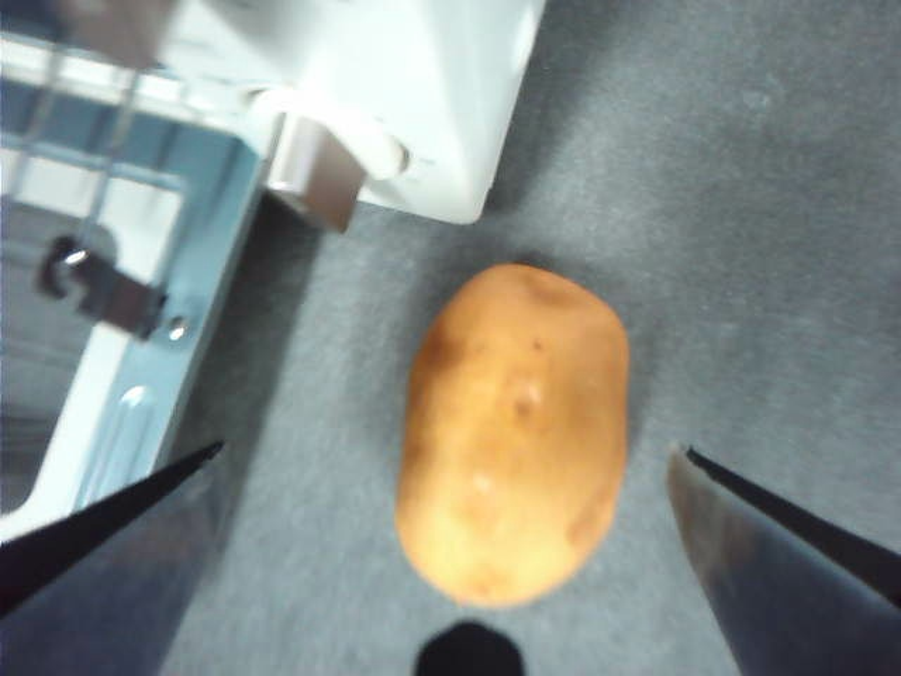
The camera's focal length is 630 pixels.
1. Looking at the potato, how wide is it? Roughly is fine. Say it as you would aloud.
Six centimetres.
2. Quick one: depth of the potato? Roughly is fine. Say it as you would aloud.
Sixteen centimetres.
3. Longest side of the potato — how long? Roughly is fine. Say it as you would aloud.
Nine centimetres.
